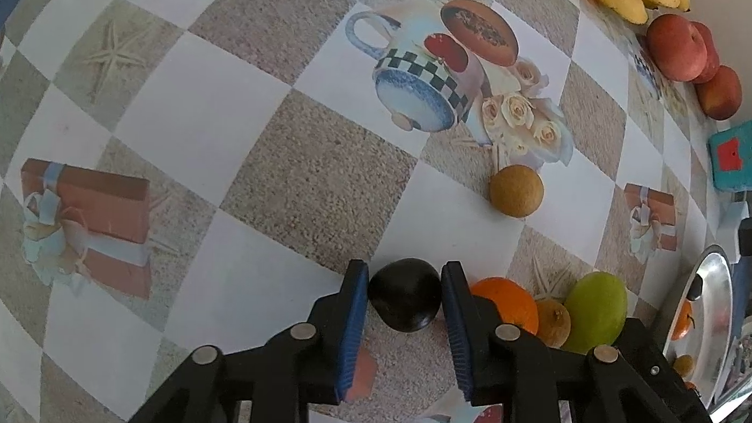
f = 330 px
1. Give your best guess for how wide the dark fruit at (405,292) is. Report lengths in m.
0.027 metres
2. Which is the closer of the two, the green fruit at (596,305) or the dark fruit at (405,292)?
the dark fruit
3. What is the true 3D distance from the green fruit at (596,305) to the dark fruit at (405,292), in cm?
10.4 centimetres
